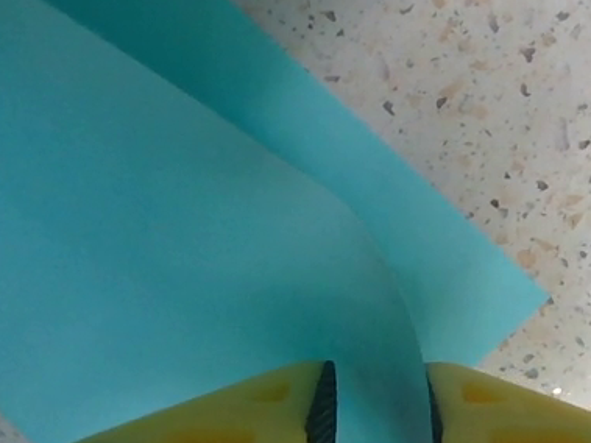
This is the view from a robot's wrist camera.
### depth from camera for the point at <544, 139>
9.8cm

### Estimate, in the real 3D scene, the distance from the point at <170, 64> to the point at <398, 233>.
5.2cm

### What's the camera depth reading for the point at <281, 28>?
10.6cm

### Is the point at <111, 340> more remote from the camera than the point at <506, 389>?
yes

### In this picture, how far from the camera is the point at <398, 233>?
10.8cm

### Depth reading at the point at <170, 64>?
11.2cm

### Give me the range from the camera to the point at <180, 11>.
11.0cm

